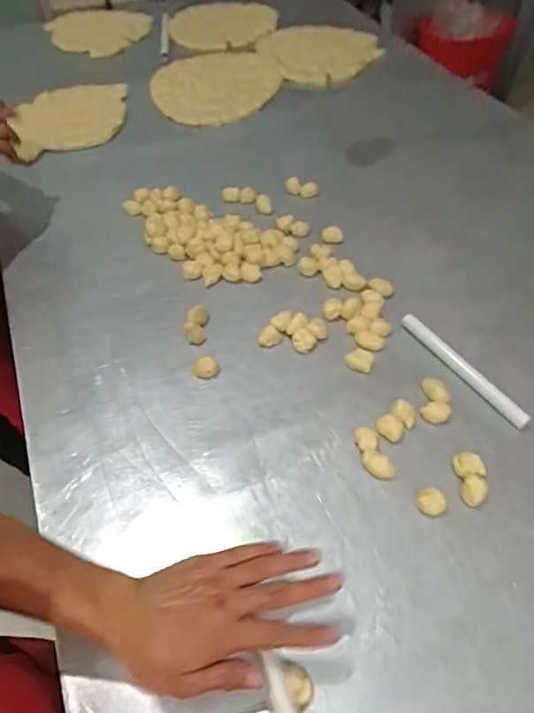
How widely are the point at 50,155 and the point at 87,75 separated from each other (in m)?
0.616

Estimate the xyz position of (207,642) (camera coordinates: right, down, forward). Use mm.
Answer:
(-49, 237, 409)

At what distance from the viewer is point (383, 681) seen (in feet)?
1.532

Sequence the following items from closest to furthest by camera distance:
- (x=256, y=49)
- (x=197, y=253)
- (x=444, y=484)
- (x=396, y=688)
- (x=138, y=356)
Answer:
(x=396, y=688)
(x=444, y=484)
(x=138, y=356)
(x=197, y=253)
(x=256, y=49)

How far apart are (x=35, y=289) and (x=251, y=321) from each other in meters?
0.363

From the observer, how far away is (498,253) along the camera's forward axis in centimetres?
75.7

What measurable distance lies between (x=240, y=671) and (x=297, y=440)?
264 millimetres

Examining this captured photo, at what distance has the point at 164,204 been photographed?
0.898 metres

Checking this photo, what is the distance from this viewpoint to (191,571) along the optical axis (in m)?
0.450

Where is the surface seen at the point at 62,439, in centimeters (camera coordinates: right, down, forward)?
(-26.0, 10.5, 62.8)

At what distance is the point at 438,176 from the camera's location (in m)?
1.081

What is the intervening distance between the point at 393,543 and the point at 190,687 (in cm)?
25.2

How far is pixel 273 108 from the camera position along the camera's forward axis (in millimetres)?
1130

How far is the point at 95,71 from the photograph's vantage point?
1.481 m

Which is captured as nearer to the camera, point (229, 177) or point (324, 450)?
point (324, 450)

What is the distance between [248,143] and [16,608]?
97.1 cm

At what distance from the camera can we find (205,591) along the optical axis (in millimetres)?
435

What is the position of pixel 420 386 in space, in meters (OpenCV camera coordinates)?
(0.203, 0.039, 0.654)

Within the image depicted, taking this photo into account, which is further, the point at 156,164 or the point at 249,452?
the point at 156,164

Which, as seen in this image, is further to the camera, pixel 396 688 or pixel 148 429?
pixel 148 429

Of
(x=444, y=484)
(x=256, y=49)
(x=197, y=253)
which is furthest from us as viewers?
(x=256, y=49)

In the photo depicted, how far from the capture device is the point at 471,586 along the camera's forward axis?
51.5 cm

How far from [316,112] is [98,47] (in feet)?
2.589
